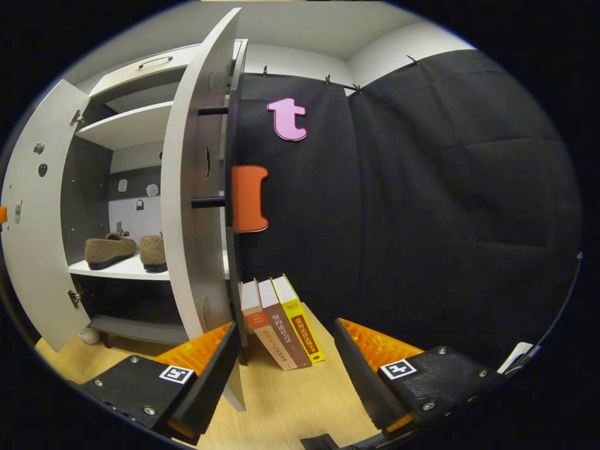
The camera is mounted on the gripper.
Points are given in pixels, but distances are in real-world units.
Straight-line distance, pixel (404,119) to pixel (319,297): 1.036 meters.
Straight-line distance, pixel (329,115) to pixel (294,314): 1.030 meters.
Straight-line distance, pixel (380,312) to pixel (332,105): 1.231 meters.
The camera depth at pixel (319,297) is 0.908 meters.
The difference in camera distance, pixel (404,119) minus pixel (294,314), is 0.296 meters.
The depth gap between pixel (148,194) and the farther pixel (332,105) is 0.371 meters.
Along the camera's viewing axis, pixel (329,115) is 0.907 meters out.
